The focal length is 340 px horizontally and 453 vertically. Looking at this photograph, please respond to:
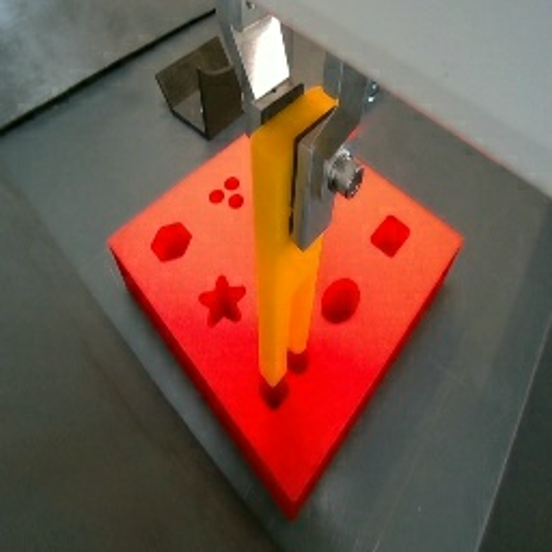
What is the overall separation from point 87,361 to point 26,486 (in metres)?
0.072

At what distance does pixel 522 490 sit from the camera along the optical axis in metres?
0.233

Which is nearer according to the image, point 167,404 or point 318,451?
point 318,451

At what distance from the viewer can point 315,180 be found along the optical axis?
115 millimetres

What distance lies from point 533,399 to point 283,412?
8.47 inches

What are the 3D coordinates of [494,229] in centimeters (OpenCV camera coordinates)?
(25.3, -4.1, 37.6)

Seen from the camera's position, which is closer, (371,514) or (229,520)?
(229,520)

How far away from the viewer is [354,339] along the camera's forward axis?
0.255 metres

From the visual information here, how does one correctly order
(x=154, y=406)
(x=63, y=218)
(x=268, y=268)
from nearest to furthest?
1. (x=268, y=268)
2. (x=154, y=406)
3. (x=63, y=218)

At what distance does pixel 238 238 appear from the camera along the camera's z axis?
304 millimetres

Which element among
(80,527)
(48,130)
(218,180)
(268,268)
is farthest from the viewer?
(48,130)

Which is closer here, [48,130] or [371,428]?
[371,428]

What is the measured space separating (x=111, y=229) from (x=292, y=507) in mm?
296

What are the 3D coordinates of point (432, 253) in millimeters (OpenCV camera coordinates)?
(143, -17, 295)

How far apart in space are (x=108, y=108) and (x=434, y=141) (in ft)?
1.528

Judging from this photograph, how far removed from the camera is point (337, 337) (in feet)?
0.842

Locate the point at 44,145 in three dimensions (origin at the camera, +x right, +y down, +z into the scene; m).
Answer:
(-0.307, -0.136, 0.455)

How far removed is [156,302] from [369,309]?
0.171 metres

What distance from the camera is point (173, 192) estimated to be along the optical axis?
333mm

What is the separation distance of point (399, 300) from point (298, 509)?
142 millimetres

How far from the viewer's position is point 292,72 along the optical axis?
54.5 cm

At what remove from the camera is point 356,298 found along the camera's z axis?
28.1 centimetres

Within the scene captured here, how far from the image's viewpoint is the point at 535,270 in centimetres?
34.8
